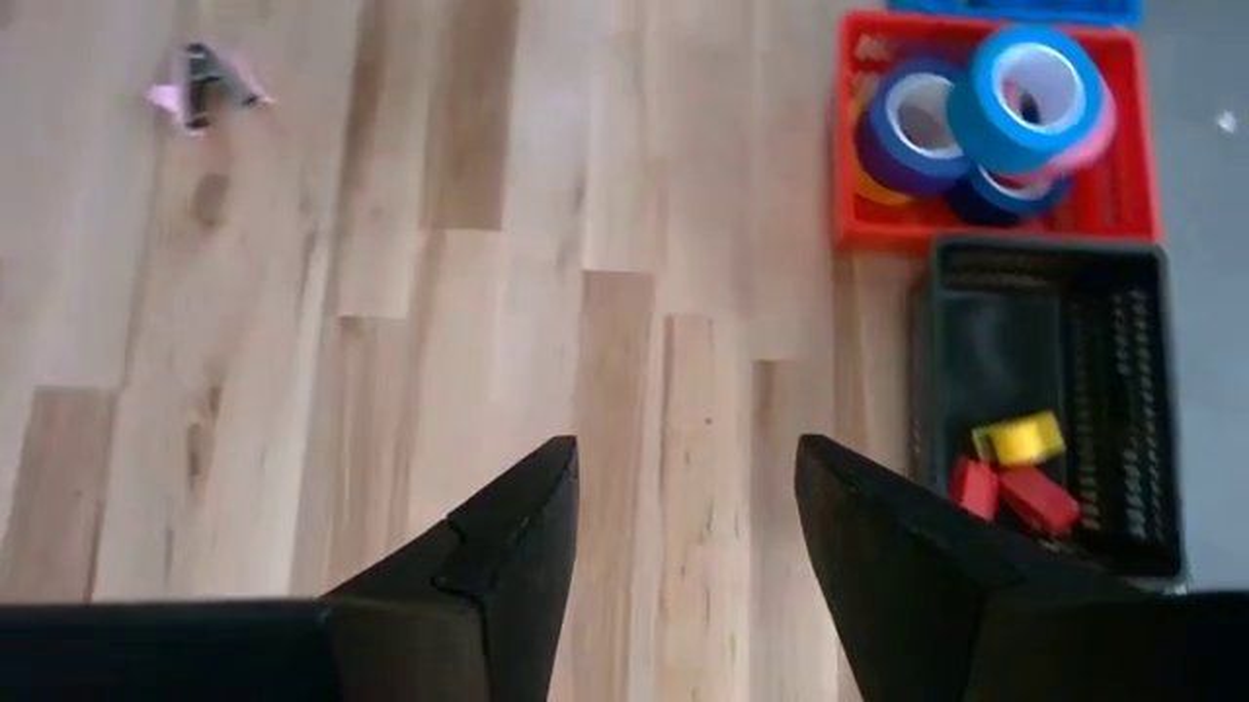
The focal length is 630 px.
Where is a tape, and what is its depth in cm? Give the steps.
Location: (912, 156)
Opposite edges: (901, 65), (918, 195)
Span in pixels = sqrt((918 - 901)^2 + (195 - 65)^2) = 131 px
Real span: about 6.4 cm
Depth = focal length * real span / span in pixels = 630 * 6.4 / 131 = 30.8 cm
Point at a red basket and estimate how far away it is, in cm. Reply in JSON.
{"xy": [1107, 211], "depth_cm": 31.5}
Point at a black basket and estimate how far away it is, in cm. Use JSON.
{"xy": [1039, 312], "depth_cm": 33.6}
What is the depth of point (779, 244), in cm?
34.2
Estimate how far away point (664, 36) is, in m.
0.36
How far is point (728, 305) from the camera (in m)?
0.34
